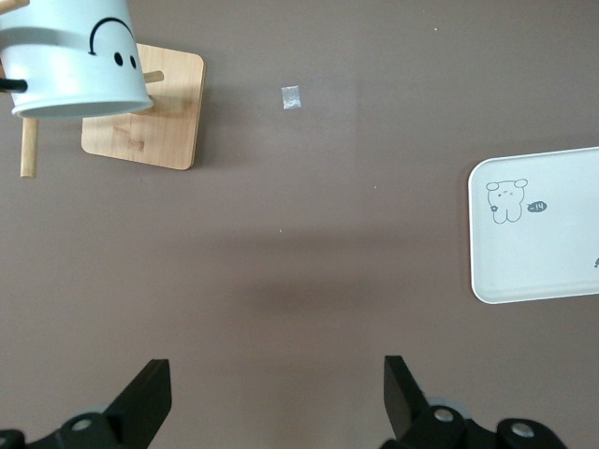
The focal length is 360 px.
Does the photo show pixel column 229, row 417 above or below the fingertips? Below.
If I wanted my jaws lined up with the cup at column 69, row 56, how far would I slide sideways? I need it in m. Left: 0.144 m.
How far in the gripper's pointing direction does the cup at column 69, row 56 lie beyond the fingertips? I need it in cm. 8.9 cm.
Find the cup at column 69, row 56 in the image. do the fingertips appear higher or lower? Lower.
